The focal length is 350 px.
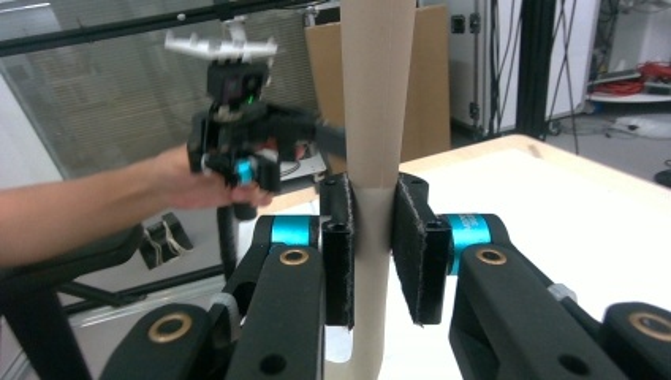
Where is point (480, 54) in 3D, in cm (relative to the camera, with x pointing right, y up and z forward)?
(88.5, 82.3, 208.7)

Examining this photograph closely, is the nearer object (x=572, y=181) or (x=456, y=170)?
(x=572, y=181)

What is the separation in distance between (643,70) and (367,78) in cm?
310.3

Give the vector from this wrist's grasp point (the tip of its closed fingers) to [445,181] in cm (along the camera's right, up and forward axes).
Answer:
(17.2, 2.0, 45.1)

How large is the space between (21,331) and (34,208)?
18.8 centimetres

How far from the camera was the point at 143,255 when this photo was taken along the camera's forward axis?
1738 millimetres

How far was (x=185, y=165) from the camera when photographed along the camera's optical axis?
319mm

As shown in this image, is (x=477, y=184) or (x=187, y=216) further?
(x=187, y=216)

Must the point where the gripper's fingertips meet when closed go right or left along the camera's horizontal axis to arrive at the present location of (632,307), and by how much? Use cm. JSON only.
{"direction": "right", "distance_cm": 3.9}

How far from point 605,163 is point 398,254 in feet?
7.425

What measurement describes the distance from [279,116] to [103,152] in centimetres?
280.1

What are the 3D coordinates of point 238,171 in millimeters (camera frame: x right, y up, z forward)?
(-66, 12, 234)

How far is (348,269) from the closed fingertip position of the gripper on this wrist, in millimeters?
37

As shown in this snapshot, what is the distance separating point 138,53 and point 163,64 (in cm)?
16.5

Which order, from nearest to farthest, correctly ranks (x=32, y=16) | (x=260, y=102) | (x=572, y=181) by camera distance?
(x=260, y=102) < (x=572, y=181) < (x=32, y=16)

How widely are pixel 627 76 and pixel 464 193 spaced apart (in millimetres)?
2692

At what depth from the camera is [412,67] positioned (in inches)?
75.51

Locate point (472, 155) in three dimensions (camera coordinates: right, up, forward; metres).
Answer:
(0.261, 0.064, 0.652)

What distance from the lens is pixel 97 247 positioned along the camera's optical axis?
0.431m

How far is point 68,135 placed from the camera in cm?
243.9

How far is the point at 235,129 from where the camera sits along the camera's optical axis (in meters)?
0.282

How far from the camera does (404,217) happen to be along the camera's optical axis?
0.287ft

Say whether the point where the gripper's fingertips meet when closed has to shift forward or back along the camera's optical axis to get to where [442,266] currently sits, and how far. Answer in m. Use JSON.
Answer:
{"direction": "back", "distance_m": 0.035}

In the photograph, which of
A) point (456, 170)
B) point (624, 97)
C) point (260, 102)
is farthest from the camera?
point (624, 97)

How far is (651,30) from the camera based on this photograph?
2362 millimetres

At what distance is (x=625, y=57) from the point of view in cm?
253.0

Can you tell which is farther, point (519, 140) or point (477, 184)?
point (519, 140)
